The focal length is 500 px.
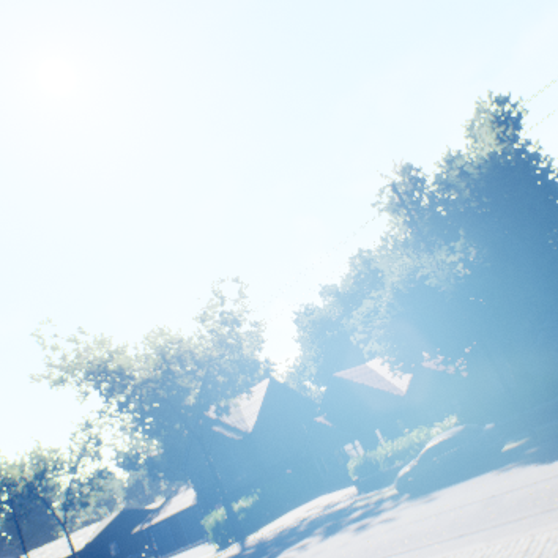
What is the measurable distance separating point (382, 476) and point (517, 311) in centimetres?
1146

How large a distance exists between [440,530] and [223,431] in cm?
3399

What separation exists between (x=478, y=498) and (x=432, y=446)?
204 inches

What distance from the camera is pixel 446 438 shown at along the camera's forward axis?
19.5 m

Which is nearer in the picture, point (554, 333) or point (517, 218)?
point (517, 218)

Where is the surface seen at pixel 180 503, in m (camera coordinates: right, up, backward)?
(-9.93, -23.30, -51.79)

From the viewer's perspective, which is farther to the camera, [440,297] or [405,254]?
[405,254]

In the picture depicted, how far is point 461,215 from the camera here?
76.1ft

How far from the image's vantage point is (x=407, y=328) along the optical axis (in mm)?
23937

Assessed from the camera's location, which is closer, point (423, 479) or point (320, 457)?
point (423, 479)

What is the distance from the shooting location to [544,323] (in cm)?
2840

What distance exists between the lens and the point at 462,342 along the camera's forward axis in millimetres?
24198

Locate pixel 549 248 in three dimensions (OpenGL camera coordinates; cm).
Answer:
(1201, 130, -2148)

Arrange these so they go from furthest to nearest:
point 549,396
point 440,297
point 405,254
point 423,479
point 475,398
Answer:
1. point 475,398
2. point 405,254
3. point 440,297
4. point 549,396
5. point 423,479

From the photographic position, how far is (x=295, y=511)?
113 ft

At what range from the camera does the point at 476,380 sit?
1279 inches

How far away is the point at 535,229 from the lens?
23.0m

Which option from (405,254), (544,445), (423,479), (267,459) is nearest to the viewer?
(544,445)

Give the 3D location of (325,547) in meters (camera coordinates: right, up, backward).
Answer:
(1.80, -10.16, -18.39)

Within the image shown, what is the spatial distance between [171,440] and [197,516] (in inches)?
1242

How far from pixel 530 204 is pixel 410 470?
11962 mm

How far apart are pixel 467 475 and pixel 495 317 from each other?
767 centimetres

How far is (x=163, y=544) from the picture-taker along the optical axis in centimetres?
5343
